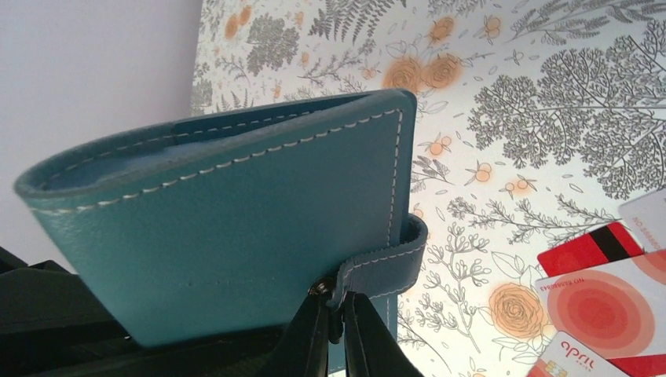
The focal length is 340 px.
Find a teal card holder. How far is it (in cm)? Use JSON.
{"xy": [202, 211], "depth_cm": 6.6}
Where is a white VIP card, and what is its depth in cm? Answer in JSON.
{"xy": [642, 211], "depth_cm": 20.2}
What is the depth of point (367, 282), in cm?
10.0
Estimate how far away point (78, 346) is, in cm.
9.3
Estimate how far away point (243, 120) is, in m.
0.078
